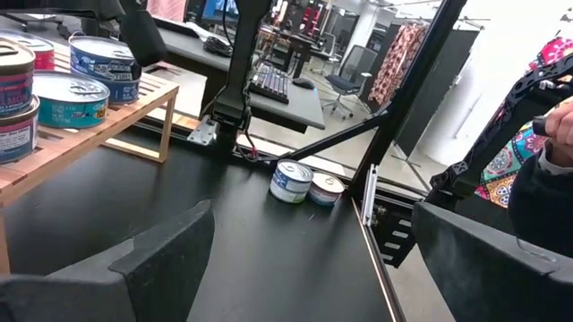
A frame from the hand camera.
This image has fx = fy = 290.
Question: In this picture, how far from the camera is the point at column 209, row 296 (millimeters)?
Answer: around 379 millimetres

Question: Compute the depth of the point at column 260, row 239 in camera coordinates. I need it in millimeters.
Answer: around 505 millimetres

Question: hey which is further back, the point at column 312, row 94 or the point at column 264, row 174
Answer: the point at column 312, row 94

Question: The point at column 288, row 41 or the point at column 120, row 263, farther from camera?
Answer: the point at column 288, row 41

Question: Next, the distance between the point at column 120, row 263 and the point at column 180, row 144. I need it in millimeters.
Answer: around 665 millimetres

Question: Please report the distance between the lens and the point at column 180, row 144. I need it in millimeters.
Answer: around 685 millimetres

Question: I want to know how far the point at column 209, row 296 is from the point at column 260, row 239. I need it in millimeters.
Answer: around 145 millimetres

